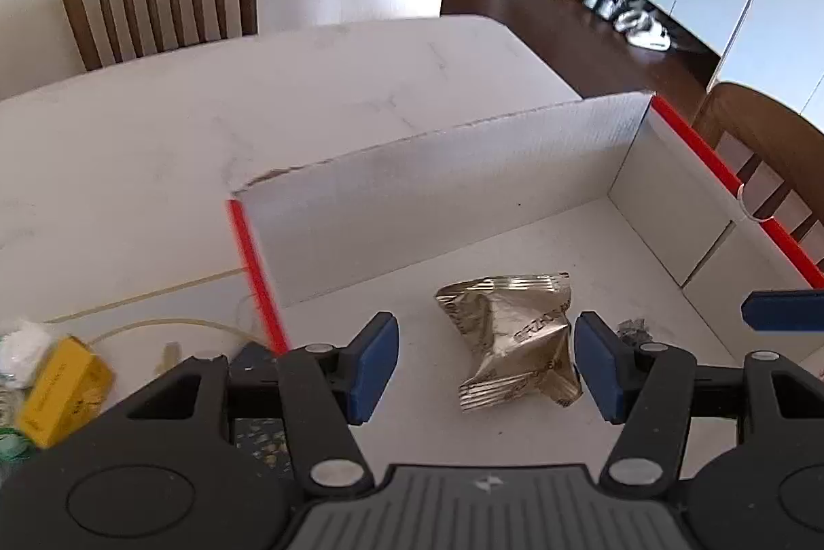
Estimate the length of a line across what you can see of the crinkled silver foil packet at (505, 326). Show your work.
Real size ~ 7.2 cm
Opposite edges: (501, 277), (513, 399)
Apparent size = sqrt((513 - 501)**2 + (399 - 277)**2) = 123 px
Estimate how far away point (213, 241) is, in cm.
32.6
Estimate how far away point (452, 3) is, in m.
2.199
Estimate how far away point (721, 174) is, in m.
0.304
